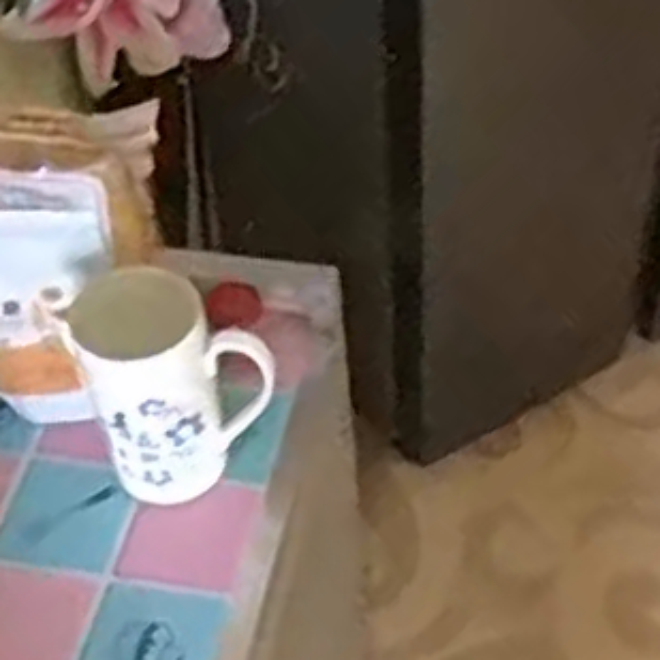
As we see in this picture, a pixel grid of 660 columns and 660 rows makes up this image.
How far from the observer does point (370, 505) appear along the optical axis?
1675 millimetres

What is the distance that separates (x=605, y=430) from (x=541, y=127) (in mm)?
449

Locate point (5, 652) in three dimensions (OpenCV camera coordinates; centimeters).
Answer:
(-29.8, 29.6, 114.2)

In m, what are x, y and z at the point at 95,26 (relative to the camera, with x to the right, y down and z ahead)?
(-0.218, -0.282, 1.145)

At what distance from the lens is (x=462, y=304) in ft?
5.28

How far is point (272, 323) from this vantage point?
3.452ft

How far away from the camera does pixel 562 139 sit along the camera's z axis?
4.975 ft

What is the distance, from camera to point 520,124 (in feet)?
4.99

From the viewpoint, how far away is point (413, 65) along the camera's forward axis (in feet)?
4.34

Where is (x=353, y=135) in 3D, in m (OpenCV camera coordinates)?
(0.027, -0.222, 1.403)

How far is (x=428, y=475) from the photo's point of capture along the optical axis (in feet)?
5.52

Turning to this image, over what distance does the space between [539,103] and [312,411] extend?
0.59 metres

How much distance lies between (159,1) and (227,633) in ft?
1.91

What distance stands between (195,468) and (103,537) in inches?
3.78

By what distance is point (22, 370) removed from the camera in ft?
3.31

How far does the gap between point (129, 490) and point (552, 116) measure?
807 mm

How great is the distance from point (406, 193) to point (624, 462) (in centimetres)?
52.3

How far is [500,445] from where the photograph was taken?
1.68 meters
